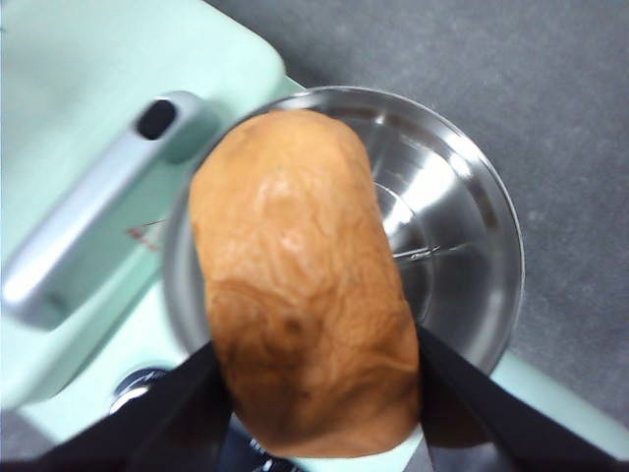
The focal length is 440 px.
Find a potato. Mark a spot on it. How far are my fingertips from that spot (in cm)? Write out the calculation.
Where the fingertips would meet: pixel (325, 341), depth ≈ 12.3 cm
Potato: pixel (300, 285), depth ≈ 9.3 cm
Forward = object depth − fingertip depth = 9.3 − 12.3 = -3.0 cm
Right of the fingertips ≈ -0.6 cm
Down from the fingertips ≈ -1.9 cm
Distance = √(forward² + right² + down²) = √((-3.0)² + (-0.6)² + (-1.9)²) = 3.6 cm
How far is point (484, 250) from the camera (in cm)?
20.2
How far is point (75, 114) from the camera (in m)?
0.26
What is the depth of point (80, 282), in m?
0.23
